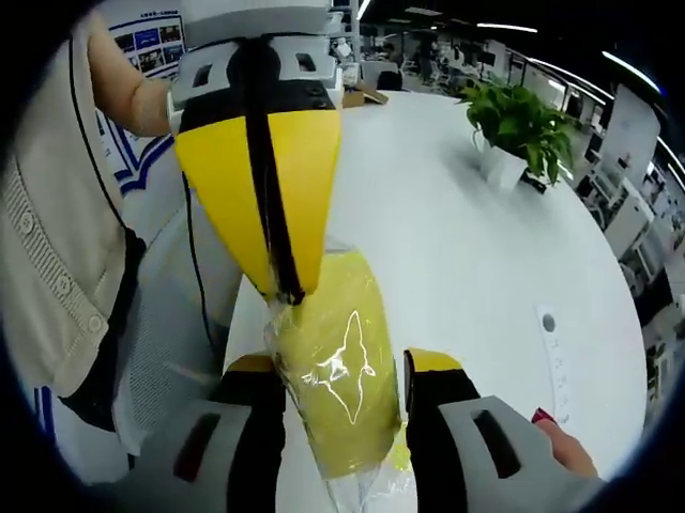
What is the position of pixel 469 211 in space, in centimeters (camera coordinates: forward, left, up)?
(48.5, -30.6, 10.2)

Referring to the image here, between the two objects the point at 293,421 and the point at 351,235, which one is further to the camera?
the point at 351,235

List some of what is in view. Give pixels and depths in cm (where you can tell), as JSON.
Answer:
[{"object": "potted plant", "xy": [514, 128], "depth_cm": 35.3}, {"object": "round button", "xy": [549, 322]}, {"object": "yellow block", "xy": [337, 369]}, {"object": "white worktop", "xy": [471, 257], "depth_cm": 40.2}]

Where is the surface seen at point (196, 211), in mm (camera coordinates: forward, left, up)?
(338, 264, 75)

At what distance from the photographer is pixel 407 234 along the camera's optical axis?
1.467 feet

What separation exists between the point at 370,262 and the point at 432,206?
222 mm

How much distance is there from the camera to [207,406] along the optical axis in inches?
2.05

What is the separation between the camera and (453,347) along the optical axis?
300 mm

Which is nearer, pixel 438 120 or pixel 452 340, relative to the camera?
pixel 452 340

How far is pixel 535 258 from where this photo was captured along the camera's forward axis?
1.269ft

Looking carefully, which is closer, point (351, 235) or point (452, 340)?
point (452, 340)

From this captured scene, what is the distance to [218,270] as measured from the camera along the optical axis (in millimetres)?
373

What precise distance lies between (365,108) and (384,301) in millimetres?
1054

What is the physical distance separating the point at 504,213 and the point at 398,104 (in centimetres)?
95.7

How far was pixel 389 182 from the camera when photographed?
560mm

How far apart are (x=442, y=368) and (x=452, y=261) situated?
1.190 ft

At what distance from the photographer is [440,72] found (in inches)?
138.57

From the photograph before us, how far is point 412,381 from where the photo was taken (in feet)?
0.254
